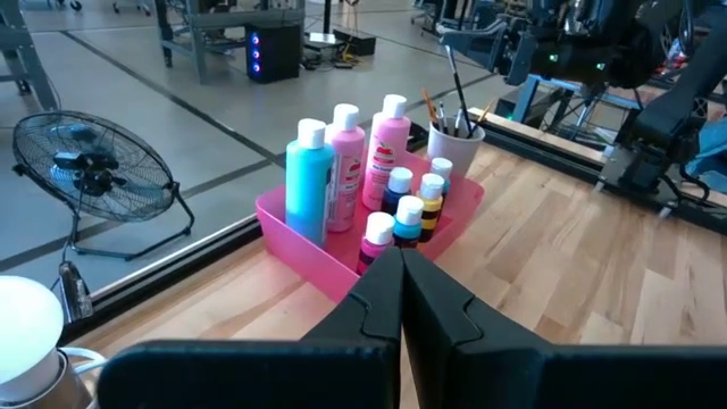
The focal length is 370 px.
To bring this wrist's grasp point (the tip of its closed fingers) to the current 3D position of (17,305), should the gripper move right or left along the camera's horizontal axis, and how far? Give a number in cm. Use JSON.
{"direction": "left", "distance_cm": 20.5}

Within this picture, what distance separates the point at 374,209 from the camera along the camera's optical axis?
0.53 m

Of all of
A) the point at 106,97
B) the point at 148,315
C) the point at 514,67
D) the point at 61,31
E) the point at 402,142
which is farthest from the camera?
the point at 61,31

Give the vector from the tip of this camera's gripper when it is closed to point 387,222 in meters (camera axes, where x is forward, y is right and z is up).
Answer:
(0.245, 0.011, 0.005)

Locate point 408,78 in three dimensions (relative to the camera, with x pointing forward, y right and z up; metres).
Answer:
(4.158, 0.484, 1.451)

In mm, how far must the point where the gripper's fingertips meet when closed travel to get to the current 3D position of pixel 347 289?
266

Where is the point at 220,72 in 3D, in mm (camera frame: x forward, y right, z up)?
(3613, -1427, 1333)

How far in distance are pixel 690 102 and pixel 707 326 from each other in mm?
345

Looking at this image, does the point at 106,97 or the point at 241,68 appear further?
the point at 241,68

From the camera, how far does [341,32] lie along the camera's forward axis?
450.9 centimetres

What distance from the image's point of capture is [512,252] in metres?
0.50

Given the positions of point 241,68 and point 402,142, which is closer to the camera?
point 402,142

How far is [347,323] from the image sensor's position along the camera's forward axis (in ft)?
0.21

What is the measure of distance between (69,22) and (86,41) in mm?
902

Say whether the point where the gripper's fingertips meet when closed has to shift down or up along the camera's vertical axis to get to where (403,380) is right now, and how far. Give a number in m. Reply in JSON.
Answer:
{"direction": "down", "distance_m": 0.138}

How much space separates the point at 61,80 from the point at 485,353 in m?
4.02

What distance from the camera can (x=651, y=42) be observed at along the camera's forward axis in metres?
0.45

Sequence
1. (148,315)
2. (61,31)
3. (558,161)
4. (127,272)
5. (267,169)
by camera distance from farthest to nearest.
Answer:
(61,31) > (267,169) > (127,272) > (558,161) > (148,315)

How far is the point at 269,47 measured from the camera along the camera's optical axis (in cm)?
336.9

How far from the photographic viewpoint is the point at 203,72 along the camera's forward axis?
336.5 cm

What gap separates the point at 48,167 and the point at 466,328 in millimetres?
1723

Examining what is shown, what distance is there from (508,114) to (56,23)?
5188 mm

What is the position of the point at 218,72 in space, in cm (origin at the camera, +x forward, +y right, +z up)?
(360.8, -144.8, 133.1)

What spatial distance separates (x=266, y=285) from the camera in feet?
1.32

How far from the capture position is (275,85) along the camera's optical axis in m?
3.49

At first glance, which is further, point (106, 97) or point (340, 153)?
point (106, 97)
